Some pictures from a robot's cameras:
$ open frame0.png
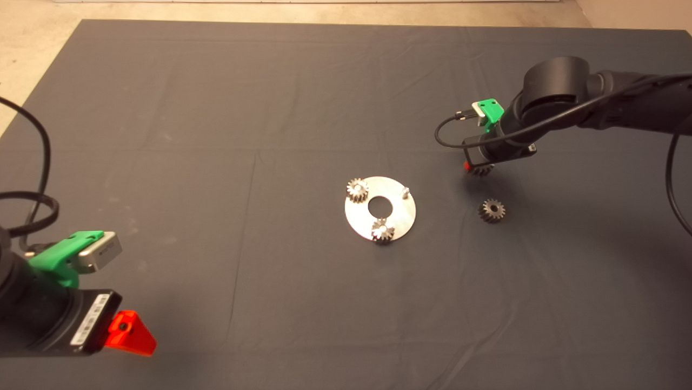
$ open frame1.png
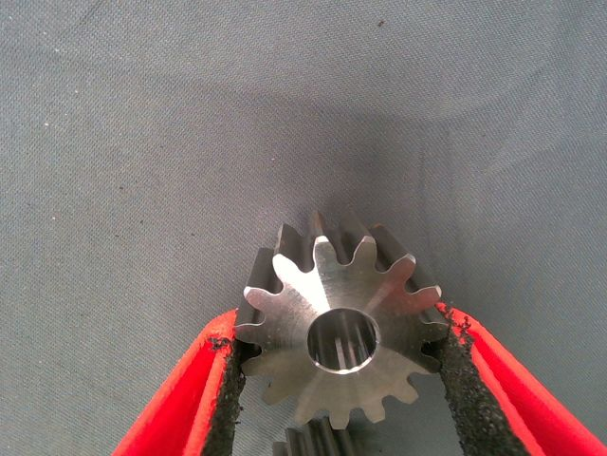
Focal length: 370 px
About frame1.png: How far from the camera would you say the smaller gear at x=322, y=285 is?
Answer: 7.7 centimetres
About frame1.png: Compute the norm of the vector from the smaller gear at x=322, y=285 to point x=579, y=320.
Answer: 15.4 centimetres
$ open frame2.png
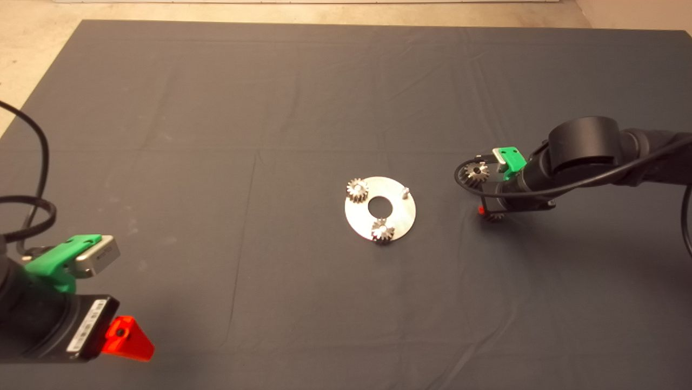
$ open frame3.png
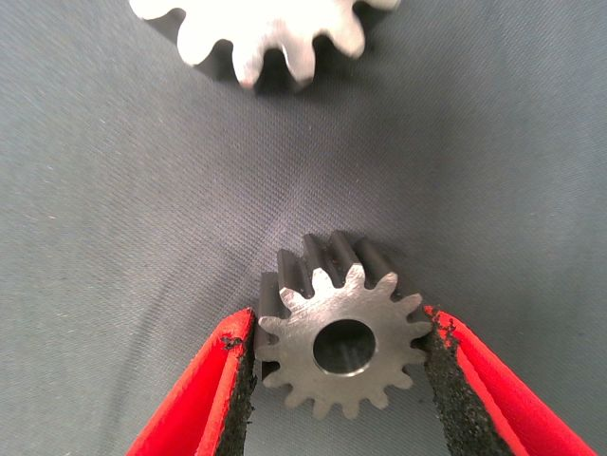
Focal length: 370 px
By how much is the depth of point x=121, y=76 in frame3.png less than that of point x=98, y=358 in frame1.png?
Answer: 4.3 centimetres
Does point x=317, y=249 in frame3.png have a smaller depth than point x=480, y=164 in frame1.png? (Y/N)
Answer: Y
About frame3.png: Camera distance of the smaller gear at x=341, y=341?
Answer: 9.0 centimetres
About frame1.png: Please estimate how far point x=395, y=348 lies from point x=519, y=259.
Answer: 10.1 centimetres
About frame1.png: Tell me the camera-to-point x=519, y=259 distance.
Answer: 15.3 centimetres
